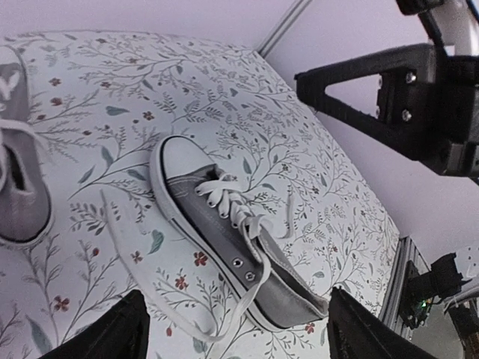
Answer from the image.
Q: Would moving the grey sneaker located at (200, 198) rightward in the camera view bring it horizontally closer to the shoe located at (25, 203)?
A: no
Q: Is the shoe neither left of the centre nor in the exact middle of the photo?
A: no
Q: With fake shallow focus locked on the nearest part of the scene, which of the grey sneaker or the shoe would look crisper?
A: the shoe
